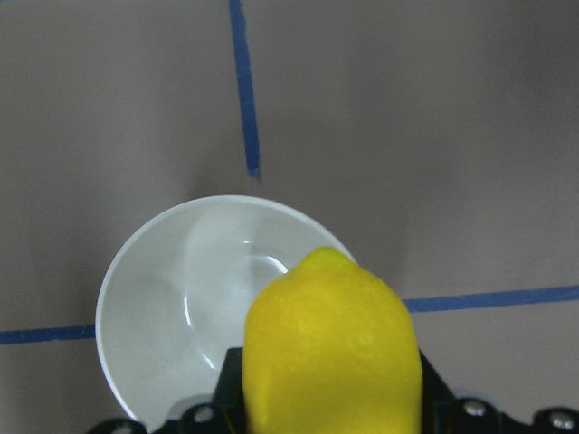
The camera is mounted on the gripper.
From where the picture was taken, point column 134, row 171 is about 291 millimetres away.
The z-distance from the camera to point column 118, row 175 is 292 millimetres.
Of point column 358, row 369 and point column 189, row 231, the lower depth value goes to point column 358, row 369.
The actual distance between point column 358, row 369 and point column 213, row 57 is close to 229 millimetres.
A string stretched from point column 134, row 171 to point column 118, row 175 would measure 12 millimetres.
